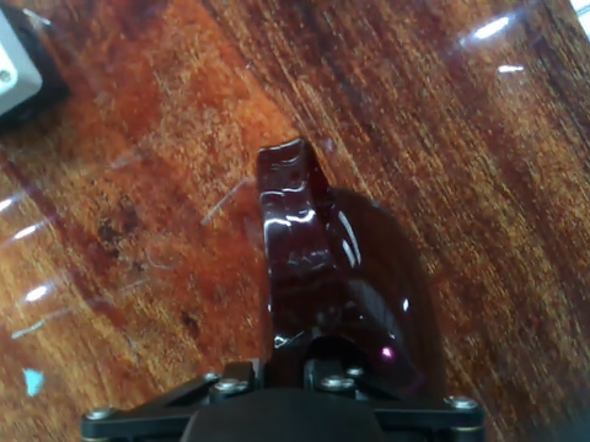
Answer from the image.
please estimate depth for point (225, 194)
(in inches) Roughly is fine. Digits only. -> 15
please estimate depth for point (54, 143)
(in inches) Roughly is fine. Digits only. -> 15
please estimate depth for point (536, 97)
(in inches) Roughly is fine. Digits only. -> 15
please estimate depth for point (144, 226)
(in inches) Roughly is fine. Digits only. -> 16
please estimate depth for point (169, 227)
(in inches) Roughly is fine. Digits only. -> 16
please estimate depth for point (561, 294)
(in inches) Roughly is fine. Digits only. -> 15
